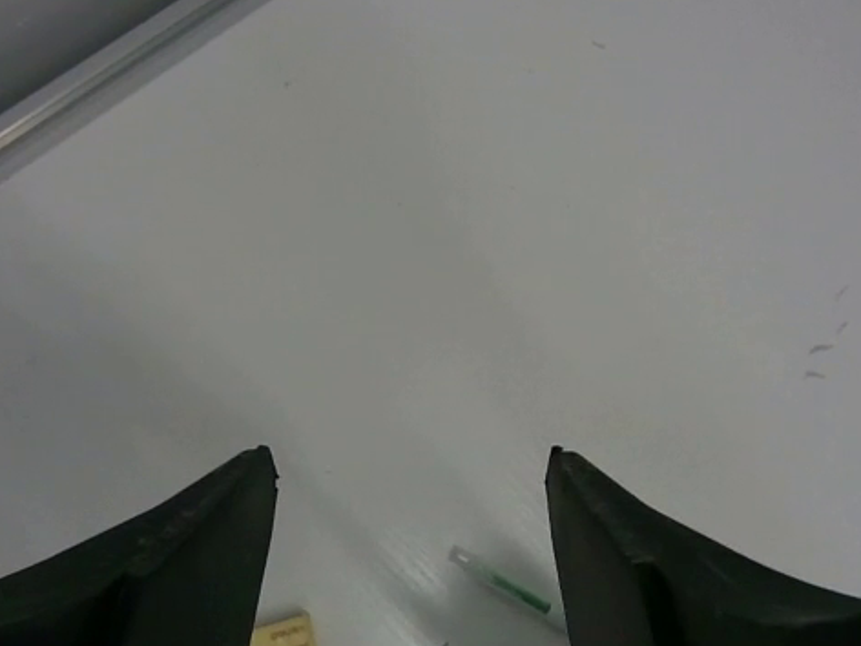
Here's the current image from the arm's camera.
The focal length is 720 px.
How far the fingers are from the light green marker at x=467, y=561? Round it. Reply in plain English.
Right now, the light green marker at x=467, y=561 is 8 inches from the gripper tips.

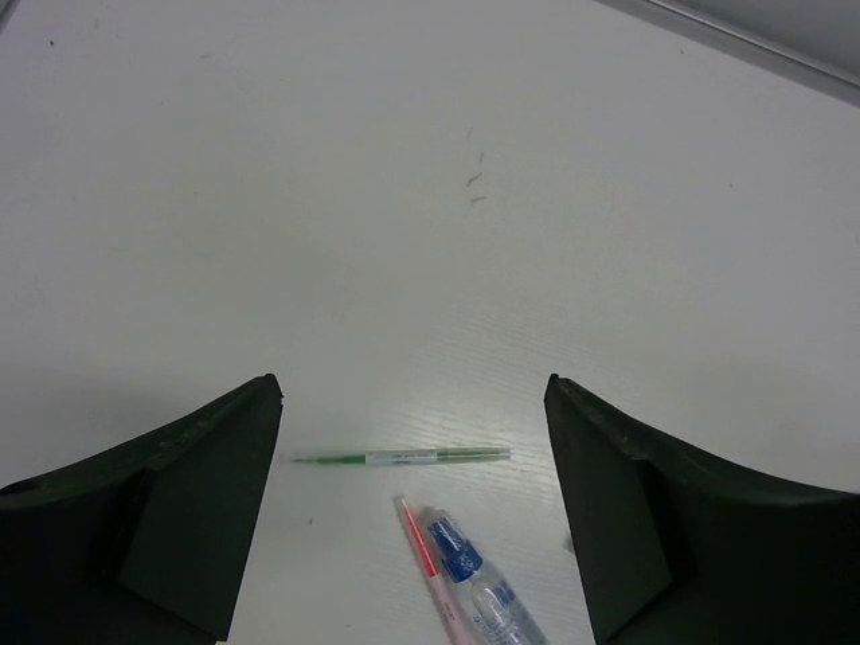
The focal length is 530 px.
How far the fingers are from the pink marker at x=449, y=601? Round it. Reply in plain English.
Right now, the pink marker at x=449, y=601 is 10 inches from the gripper tips.

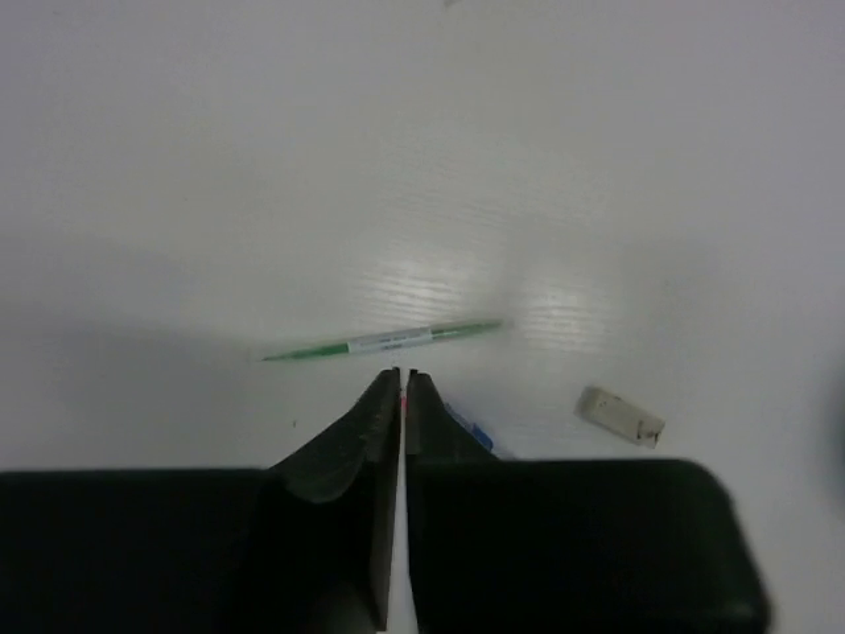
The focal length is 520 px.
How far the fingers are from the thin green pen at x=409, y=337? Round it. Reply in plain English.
Right now, the thin green pen at x=409, y=337 is 6 inches from the gripper tips.

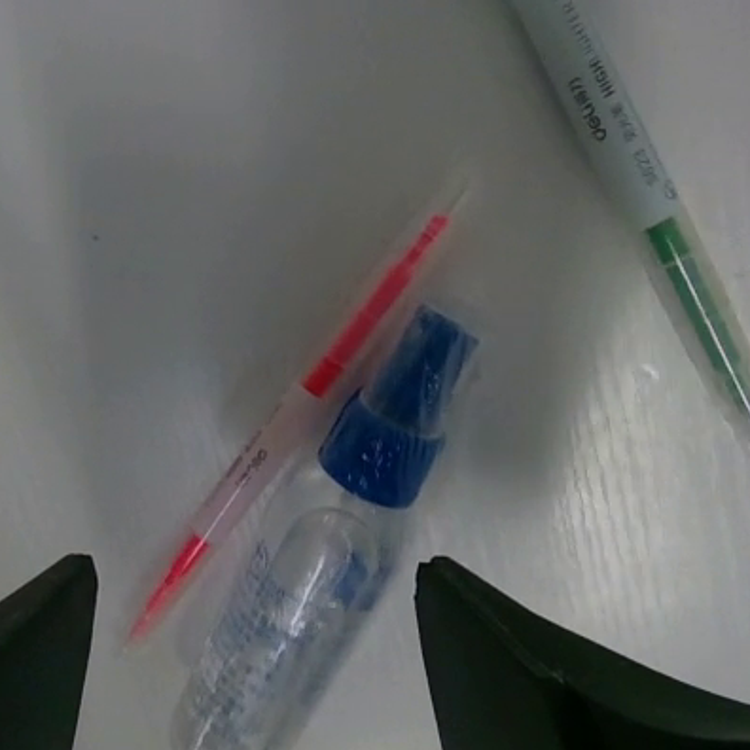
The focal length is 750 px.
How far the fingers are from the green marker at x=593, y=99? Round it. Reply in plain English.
Right now, the green marker at x=593, y=99 is 4 inches from the gripper tips.

